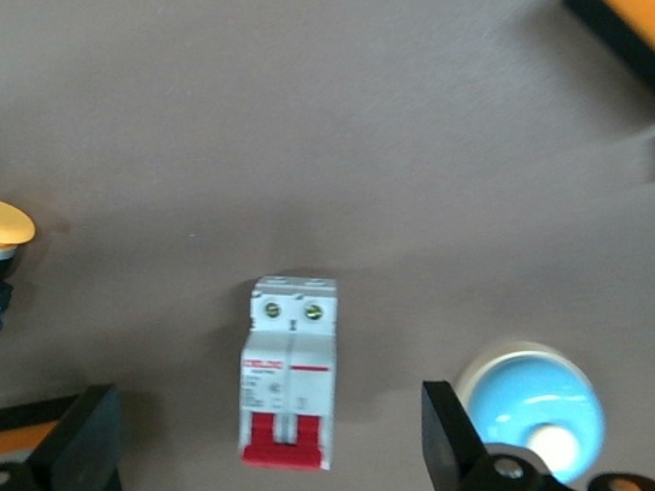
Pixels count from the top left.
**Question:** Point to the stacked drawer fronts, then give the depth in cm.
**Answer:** Not found

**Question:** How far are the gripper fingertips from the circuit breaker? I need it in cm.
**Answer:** ~4.9cm

